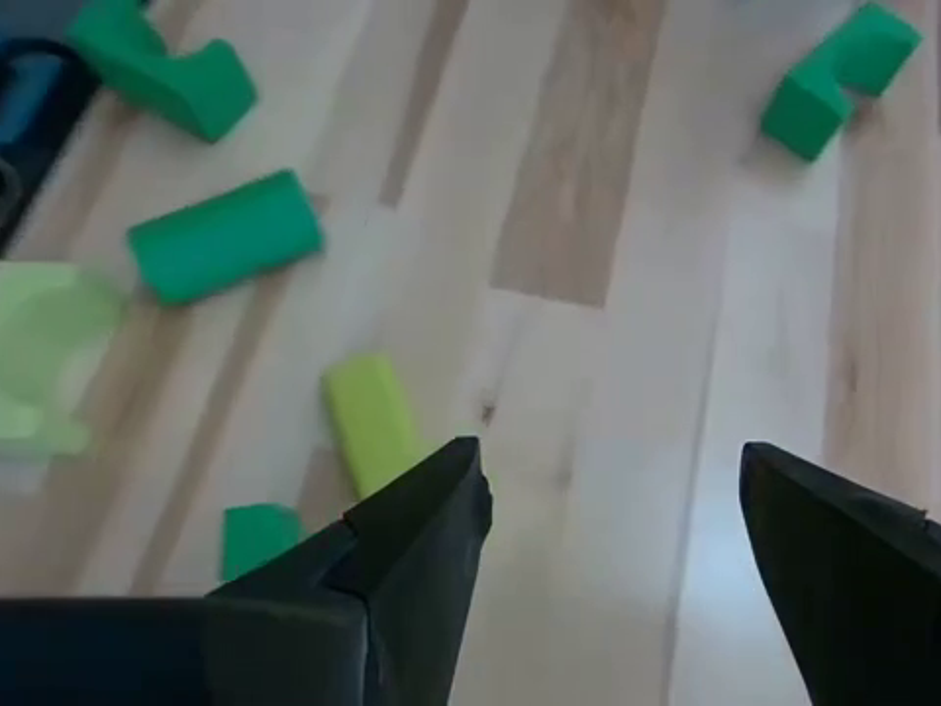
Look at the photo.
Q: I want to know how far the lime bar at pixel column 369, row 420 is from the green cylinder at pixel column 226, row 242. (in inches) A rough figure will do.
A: about 3 in
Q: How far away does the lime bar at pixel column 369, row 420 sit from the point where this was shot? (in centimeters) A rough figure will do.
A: about 21 cm
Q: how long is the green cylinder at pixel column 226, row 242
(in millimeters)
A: about 62 mm
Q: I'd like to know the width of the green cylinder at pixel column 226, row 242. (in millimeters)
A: about 30 mm
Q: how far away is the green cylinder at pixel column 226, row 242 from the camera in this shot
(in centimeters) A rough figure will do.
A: about 22 cm
